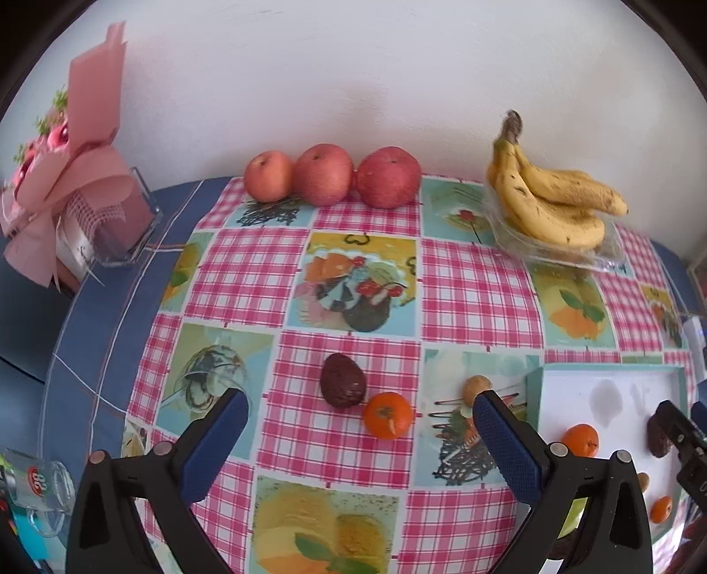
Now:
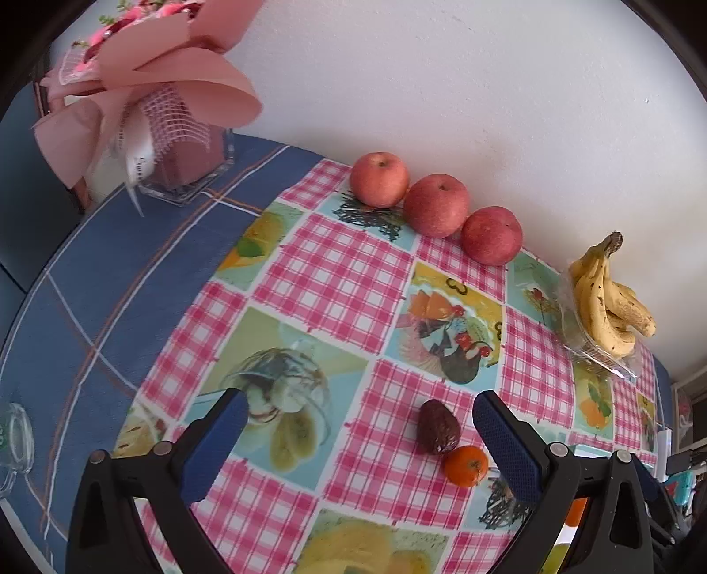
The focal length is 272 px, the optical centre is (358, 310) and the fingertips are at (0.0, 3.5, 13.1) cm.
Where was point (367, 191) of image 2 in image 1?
[258, 192]
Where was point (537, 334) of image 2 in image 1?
[468, 255]
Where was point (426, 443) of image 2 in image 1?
[327, 398]
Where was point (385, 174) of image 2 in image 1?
[265, 171]
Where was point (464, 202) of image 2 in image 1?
[339, 161]
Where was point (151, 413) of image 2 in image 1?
[136, 426]
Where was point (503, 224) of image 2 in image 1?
[386, 163]
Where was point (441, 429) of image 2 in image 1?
[334, 379]
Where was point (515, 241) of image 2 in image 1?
[406, 172]
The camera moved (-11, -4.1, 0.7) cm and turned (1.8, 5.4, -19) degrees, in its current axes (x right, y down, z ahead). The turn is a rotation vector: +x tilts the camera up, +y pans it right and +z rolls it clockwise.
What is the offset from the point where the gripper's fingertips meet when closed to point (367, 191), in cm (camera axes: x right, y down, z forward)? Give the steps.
Same point in image 1: (258, 192)
Lens distortion: too large to triangulate
Estimated depth ≈ 28.9 cm
Right of the camera ≈ 1.1 cm
Down from the camera ≈ -13.6 cm
From the fingertips = (right, down, depth) - fingertips = (1.1, -13.6, 28.9) - (0.0, 3.5, 13.1) = (1.1, -17.1, 15.8) cm
Would closing now pinch that exact spot? no
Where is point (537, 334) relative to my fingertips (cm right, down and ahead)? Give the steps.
Same point in image 1: (468, 255)
Lens distortion: too large to triangulate
Estimated depth ≈ 27.6 cm
Right of the camera ≈ 21.6 cm
Down from the camera ≈ 2.8 cm
From the fingertips = (right, down, depth) - fingertips = (21.6, 2.8, 27.6) - (0.0, 3.5, 13.1) = (21.6, -0.7, 14.5) cm
Would closing now pinch that exact spot? no
